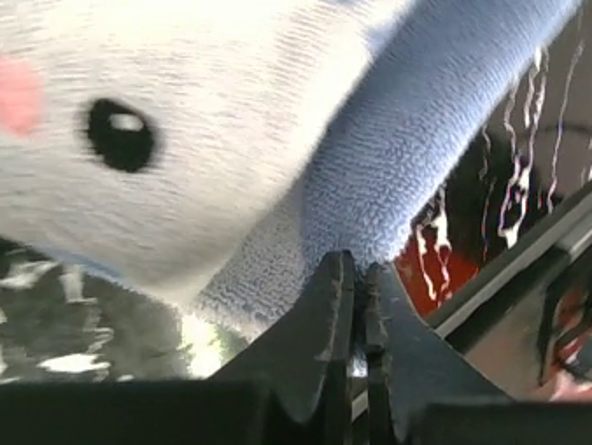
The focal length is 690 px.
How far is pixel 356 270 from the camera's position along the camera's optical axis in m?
0.14

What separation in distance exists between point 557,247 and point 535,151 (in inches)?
3.54

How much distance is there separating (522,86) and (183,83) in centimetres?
18.2

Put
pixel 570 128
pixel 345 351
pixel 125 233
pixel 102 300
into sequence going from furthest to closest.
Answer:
pixel 570 128, pixel 102 300, pixel 125 233, pixel 345 351

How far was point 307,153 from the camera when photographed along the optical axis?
154 millimetres

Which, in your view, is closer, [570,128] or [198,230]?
[198,230]

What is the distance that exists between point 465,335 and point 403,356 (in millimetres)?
240

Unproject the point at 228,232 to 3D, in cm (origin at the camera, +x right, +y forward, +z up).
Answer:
(-1.4, 15.3, -0.2)

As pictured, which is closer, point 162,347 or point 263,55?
point 263,55

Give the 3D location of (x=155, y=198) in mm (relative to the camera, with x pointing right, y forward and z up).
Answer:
(-28, 139, 5)

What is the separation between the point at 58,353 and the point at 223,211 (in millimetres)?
51

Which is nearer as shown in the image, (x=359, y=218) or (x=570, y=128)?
(x=359, y=218)

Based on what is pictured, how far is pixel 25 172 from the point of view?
0.410 feet

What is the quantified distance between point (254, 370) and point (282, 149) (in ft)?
0.24

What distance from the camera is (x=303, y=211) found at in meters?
0.15

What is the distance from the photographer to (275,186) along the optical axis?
0.501 feet

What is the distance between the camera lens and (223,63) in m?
0.14

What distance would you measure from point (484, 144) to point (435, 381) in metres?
0.20

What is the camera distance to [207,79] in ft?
0.45

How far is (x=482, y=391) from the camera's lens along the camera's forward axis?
76 mm

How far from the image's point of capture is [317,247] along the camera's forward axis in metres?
0.15

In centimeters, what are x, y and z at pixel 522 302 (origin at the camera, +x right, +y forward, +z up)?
(11.9, 35.1, -4.2)

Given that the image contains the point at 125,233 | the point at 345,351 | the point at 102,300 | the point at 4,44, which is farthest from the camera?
the point at 102,300
